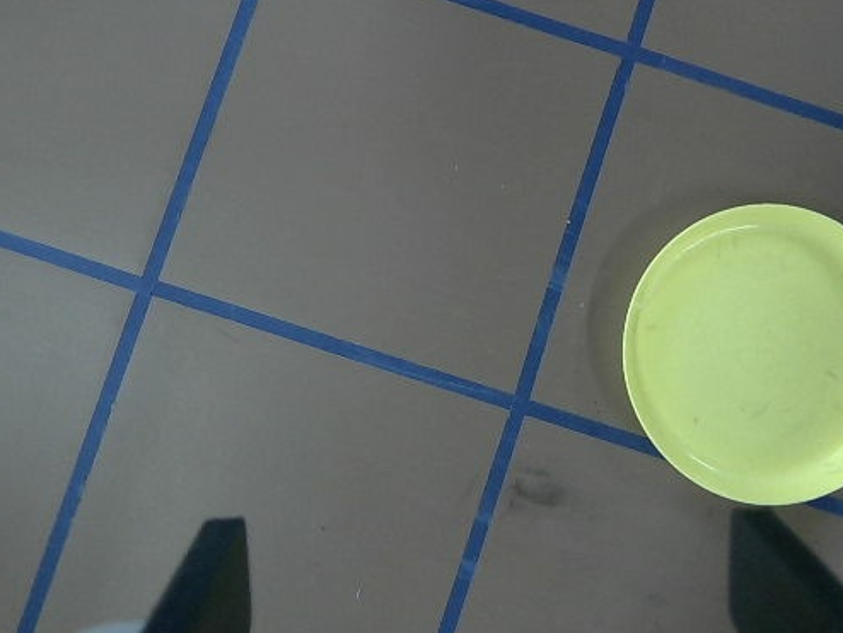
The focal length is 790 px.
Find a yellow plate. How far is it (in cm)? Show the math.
Position in the image: (770, 340)
Edges: (769, 205), (769, 504)
Apparent size = 504 - 205 = 299 px
Physical size ~ 18.4 cm
Depth = focal length * physical size / apparent size = 790 * 18.4 / 299 = 48.6 cm
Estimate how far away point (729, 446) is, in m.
0.492
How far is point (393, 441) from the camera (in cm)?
49.0
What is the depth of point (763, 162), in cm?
50.7
